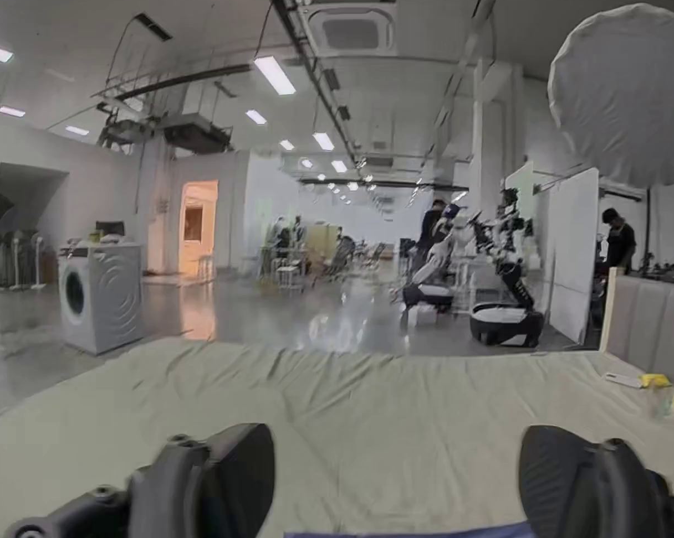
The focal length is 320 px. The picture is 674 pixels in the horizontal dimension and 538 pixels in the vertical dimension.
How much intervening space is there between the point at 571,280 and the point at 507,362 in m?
2.389

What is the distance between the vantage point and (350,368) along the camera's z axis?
1.008 m

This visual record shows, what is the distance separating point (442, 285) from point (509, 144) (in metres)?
3.731

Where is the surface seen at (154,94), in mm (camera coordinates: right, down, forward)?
(-4725, -4278, 6391)

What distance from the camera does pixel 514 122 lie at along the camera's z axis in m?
5.457

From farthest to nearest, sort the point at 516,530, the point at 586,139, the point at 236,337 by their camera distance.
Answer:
1. the point at 236,337
2. the point at 586,139
3. the point at 516,530

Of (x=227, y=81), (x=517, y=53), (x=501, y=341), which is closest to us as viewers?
(x=501, y=341)

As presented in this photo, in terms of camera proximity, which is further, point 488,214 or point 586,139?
point 488,214

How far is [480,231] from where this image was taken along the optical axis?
270.7 cm

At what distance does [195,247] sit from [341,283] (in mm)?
3793

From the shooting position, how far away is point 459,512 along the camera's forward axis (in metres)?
0.368

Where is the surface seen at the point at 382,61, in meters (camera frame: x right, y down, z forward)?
(0.829, -4.744, 6.182)

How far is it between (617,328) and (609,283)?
0.690 ft

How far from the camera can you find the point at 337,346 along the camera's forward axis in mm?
2823

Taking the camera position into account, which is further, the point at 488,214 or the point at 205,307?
the point at 488,214

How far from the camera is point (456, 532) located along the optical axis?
32.7cm

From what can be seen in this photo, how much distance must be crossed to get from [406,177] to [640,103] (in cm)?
759.1

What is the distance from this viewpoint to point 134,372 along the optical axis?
0.871 m

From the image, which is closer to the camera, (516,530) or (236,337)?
(516,530)

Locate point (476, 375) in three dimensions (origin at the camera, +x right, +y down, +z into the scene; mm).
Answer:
(445, 348, 911)

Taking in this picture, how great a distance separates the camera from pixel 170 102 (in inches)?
260.80

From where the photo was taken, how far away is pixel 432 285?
4.228 meters

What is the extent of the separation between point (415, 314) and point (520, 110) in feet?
17.271
